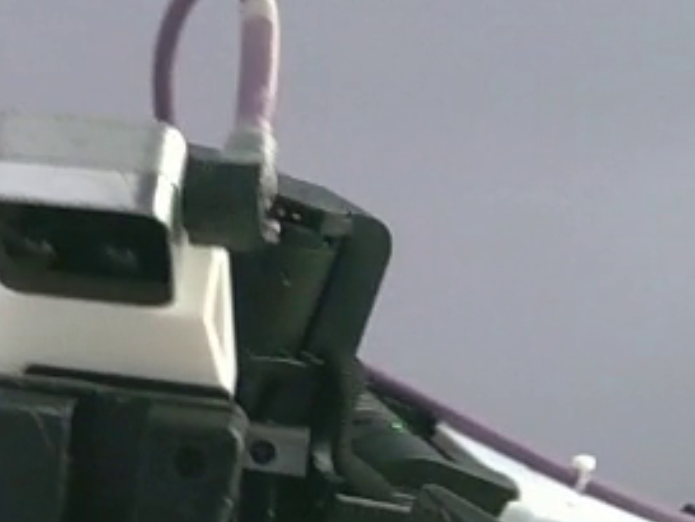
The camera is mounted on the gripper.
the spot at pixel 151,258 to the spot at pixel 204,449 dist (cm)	4
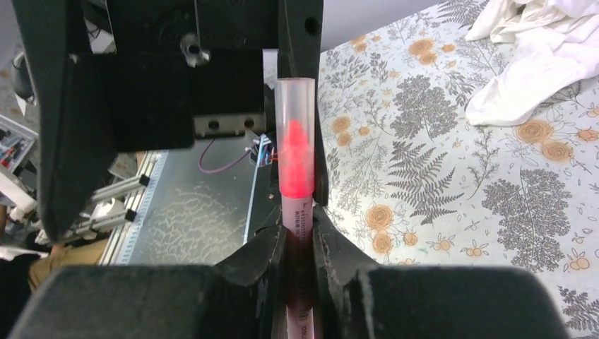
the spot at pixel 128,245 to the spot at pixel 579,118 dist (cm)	88
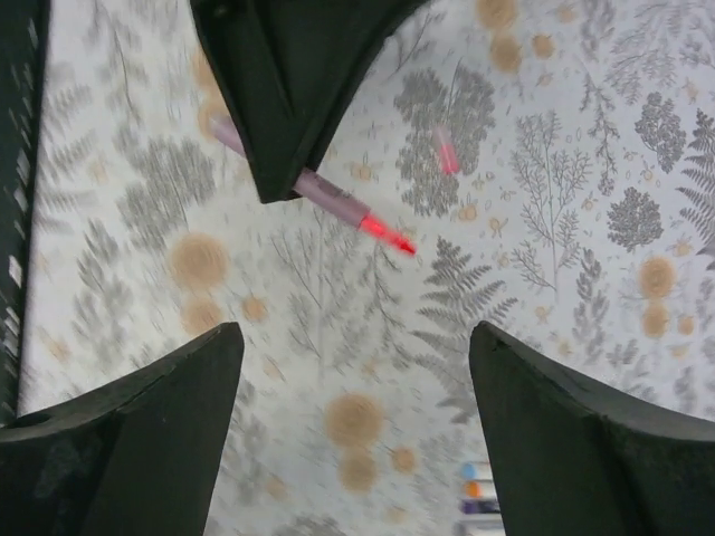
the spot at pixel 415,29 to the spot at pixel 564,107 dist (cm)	15
